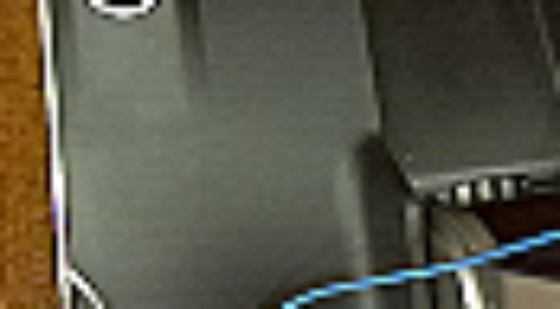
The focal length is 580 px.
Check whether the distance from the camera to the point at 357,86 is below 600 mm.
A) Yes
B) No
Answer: A)
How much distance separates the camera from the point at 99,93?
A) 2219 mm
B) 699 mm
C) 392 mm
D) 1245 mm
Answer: C)
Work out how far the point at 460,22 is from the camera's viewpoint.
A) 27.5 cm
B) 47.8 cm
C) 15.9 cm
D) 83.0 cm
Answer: B)
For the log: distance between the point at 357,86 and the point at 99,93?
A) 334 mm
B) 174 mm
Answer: B)
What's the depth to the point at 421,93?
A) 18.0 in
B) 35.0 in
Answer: A)
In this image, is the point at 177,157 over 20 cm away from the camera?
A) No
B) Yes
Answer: B)
